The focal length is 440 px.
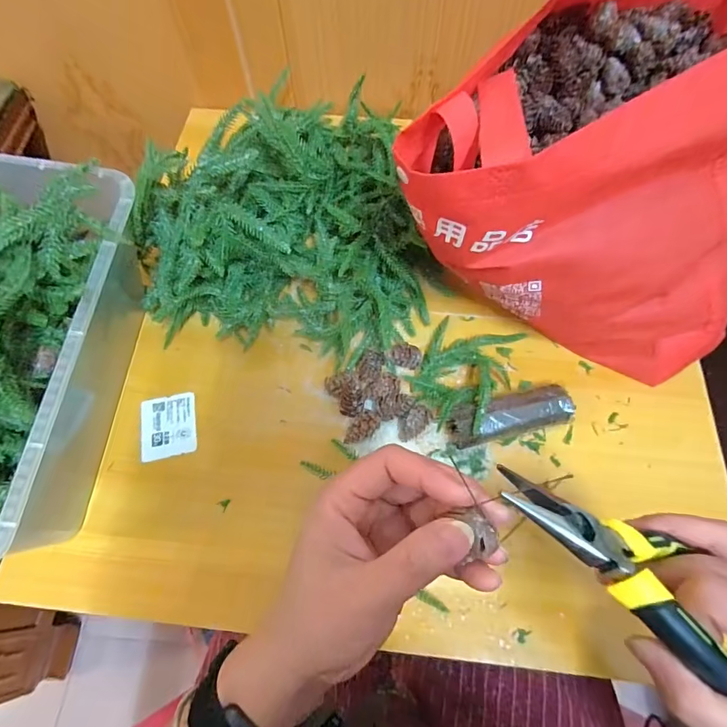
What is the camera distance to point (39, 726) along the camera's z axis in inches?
60.62

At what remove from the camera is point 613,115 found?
253mm

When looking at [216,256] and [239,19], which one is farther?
[239,19]

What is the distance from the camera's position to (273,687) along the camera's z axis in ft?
0.62

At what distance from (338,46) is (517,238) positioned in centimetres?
38.0

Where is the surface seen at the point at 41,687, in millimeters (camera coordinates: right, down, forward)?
(-1154, 1161, 1576)

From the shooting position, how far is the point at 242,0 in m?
0.49

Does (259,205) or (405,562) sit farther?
(259,205)

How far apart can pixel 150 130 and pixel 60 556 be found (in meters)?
0.57

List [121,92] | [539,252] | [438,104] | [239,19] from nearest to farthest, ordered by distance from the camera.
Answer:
[438,104], [539,252], [239,19], [121,92]

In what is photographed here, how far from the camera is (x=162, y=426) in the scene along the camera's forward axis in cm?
40.5

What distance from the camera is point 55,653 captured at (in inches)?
27.82

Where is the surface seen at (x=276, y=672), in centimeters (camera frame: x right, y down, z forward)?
(-3.7, 13.2, 18.7)

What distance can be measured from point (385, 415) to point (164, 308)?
22.9cm

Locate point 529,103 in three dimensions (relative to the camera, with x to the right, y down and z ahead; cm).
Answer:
(15.4, -24.1, 40.8)

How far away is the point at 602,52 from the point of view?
40.2 centimetres

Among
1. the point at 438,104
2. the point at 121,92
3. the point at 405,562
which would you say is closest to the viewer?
the point at 405,562

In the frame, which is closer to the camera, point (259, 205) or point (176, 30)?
point (259, 205)

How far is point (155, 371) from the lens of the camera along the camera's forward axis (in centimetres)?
43.4

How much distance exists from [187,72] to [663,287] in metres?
0.61

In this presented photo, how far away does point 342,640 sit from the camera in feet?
0.57

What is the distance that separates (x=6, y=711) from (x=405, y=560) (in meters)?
2.10

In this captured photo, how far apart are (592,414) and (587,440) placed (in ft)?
0.09
